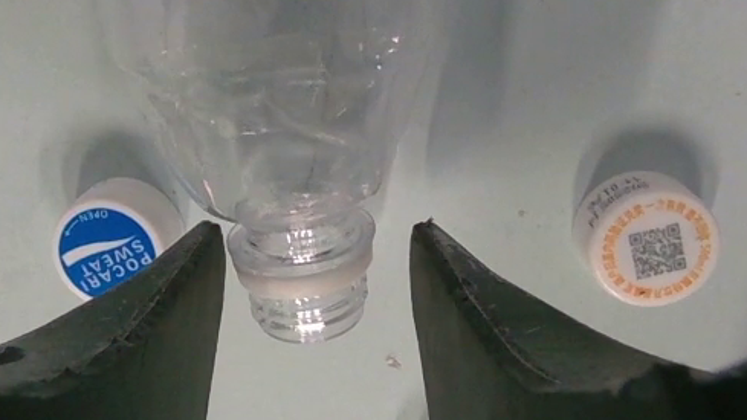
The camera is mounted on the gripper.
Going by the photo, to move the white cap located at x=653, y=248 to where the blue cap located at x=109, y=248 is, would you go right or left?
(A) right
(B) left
B
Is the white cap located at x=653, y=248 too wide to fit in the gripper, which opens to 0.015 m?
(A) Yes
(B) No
A
